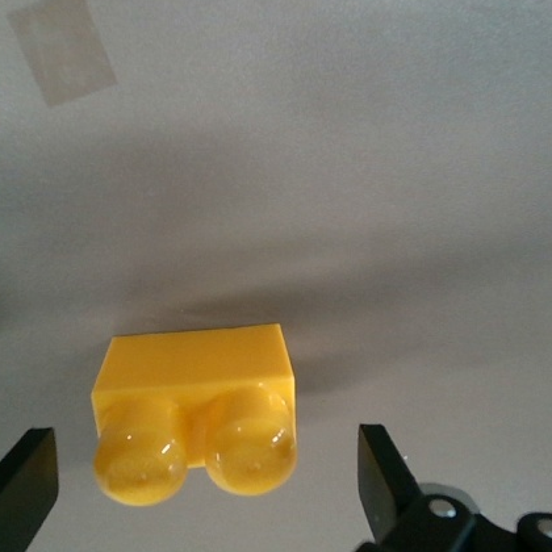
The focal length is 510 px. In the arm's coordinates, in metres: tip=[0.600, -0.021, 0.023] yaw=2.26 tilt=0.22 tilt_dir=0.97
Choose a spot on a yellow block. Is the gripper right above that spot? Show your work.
Yellow block: at (195, 412)
Where the gripper would land: (209, 436)
Error right in the image ≈ -0.004 m
Error up in the image ≈ 0.012 m
Image right, in the arm's axes = (cos(yaw), sin(yaw)) = (cos(2.26), sin(2.26)) = (-0.636, 0.772)
Image up, in the arm's axes = (-sin(yaw), cos(yaw)) = (-0.772, -0.636)
Move = error right × image right + error up × image up = -0.004 × (-0.636, 0.772) + 0.012 × (-0.772, -0.636) = (-0.007, -0.011) m
Target = tip + move = (0.600, -0.021) + (-0.007, -0.011) = (0.593, -0.032) m
Length of the move = √((-0.007)² + (-0.011)²) = 0.013 m
Lined up (within 0.02 m)? 0.013 < 0.02, so yes
